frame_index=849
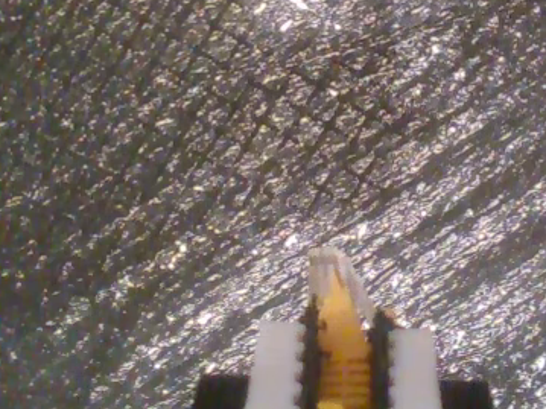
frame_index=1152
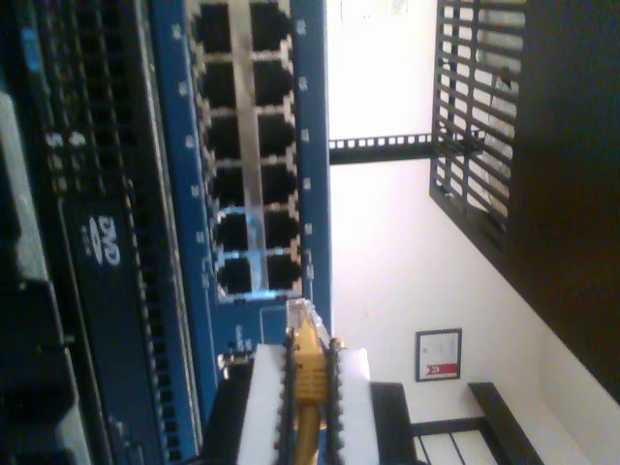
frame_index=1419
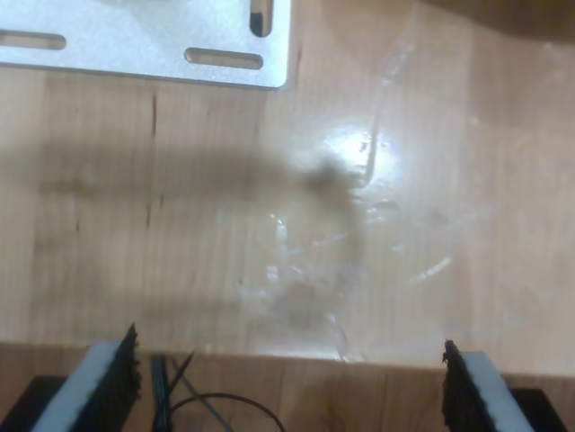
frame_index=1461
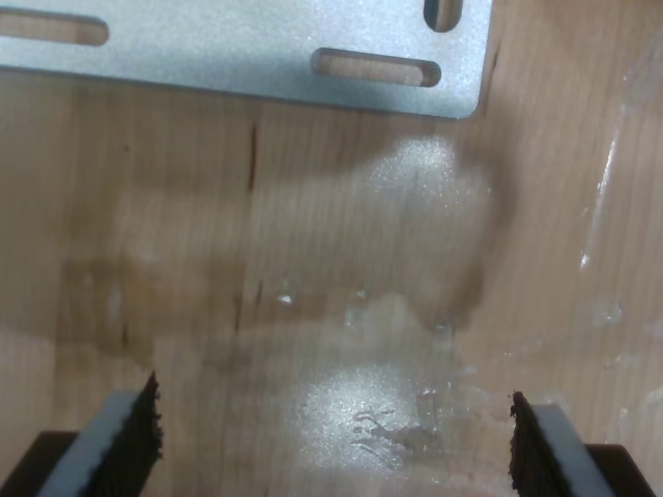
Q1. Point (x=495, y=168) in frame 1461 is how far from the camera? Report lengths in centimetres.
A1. around 16.6 cm

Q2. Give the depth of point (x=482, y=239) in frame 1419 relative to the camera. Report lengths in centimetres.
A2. around 24.8 cm

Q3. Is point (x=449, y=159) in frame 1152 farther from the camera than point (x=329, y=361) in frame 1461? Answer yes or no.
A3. yes

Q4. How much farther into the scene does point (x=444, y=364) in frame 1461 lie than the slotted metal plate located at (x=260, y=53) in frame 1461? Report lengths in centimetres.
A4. around 2.7 cm

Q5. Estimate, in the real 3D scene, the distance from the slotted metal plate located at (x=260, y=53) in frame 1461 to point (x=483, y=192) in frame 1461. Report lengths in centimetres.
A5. around 6.7 cm

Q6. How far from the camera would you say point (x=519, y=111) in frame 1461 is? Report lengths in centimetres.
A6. around 16.4 cm

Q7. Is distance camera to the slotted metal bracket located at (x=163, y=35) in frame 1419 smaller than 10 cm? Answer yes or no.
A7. no

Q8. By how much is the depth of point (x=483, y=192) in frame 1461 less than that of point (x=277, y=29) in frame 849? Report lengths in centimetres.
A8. 10.4 cm

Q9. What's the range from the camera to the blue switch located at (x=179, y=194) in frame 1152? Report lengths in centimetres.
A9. around 16.4 cm

